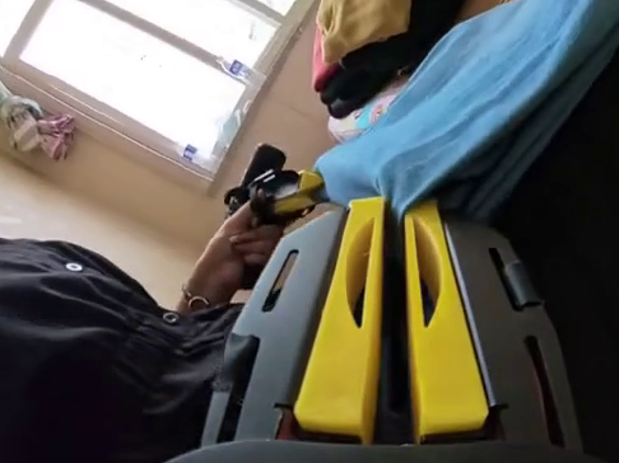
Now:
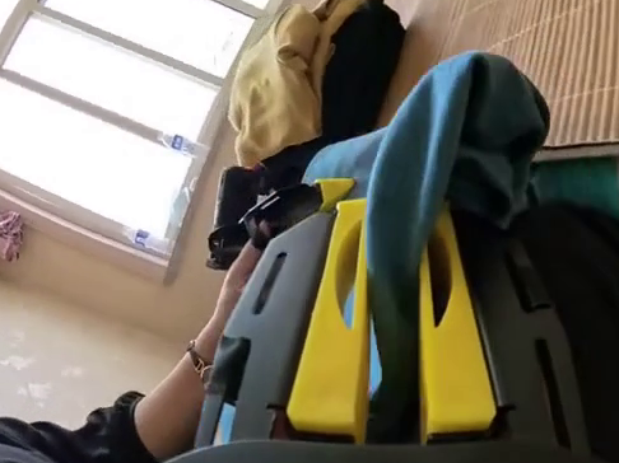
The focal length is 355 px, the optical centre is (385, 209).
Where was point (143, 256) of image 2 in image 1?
[188, 170]
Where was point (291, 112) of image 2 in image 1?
[385, 9]
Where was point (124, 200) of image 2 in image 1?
[174, 118]
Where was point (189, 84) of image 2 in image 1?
[251, 17]
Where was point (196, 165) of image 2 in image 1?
[251, 91]
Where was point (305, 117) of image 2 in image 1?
[397, 14]
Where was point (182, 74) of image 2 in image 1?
[246, 7]
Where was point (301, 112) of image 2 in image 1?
[394, 10]
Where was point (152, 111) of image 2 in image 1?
[212, 37]
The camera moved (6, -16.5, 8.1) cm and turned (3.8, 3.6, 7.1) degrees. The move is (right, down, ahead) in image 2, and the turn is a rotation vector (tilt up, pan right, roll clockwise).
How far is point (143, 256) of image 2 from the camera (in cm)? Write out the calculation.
Same point in image 1: (188, 170)
Lens distortion: too large to triangulate
Depth by eye ≈ 128.2 cm
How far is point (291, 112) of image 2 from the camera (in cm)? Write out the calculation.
Same point in image 1: (385, 9)
Lens distortion: too large to triangulate
Depth by eye ≈ 51.3 cm
